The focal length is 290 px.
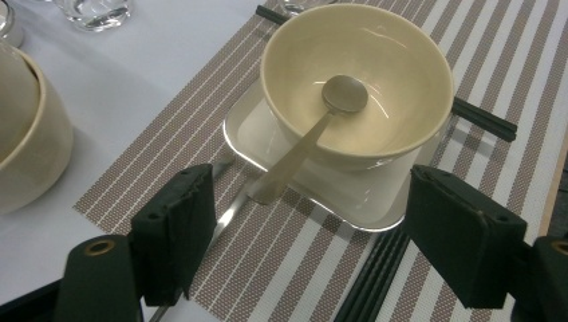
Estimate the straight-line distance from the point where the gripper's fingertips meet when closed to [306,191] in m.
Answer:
0.103

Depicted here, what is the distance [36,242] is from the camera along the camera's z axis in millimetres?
203

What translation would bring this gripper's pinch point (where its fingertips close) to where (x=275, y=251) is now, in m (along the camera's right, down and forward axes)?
(-0.014, 0.055, 0.092)

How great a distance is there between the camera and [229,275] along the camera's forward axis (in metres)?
0.198

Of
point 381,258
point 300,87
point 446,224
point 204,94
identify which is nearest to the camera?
point 446,224

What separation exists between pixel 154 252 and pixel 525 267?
84 millimetres

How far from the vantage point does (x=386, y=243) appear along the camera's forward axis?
0.205 m

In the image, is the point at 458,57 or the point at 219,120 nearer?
the point at 219,120

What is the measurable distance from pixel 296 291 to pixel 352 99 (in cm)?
14.4

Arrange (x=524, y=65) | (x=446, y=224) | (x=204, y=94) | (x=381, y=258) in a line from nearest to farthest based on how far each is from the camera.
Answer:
(x=446, y=224)
(x=381, y=258)
(x=204, y=94)
(x=524, y=65)

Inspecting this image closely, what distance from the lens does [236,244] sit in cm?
20.6

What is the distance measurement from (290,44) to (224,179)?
110 mm

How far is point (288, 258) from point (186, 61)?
0.647ft

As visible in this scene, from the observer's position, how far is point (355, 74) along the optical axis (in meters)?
0.240

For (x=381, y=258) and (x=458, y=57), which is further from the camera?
(x=458, y=57)

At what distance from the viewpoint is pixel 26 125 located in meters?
0.164

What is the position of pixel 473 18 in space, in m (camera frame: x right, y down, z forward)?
(0.198, -0.150, 0.300)

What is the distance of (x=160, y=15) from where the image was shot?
0.291 m

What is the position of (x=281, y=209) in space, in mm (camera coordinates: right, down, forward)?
(-1, 35, 216)

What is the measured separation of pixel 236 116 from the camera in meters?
0.243

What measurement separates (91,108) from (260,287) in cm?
20.5

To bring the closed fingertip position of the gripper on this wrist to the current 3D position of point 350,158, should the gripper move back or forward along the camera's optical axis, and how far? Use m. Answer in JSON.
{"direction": "forward", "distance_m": 0.050}

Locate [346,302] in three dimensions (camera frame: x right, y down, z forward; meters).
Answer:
(0.041, 0.092, 0.190)

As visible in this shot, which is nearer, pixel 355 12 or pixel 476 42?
pixel 355 12

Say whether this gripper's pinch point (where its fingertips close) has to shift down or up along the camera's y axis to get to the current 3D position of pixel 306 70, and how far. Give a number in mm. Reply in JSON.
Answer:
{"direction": "up", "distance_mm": 80}

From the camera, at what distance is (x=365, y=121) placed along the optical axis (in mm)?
232

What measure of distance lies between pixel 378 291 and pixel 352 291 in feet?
0.056
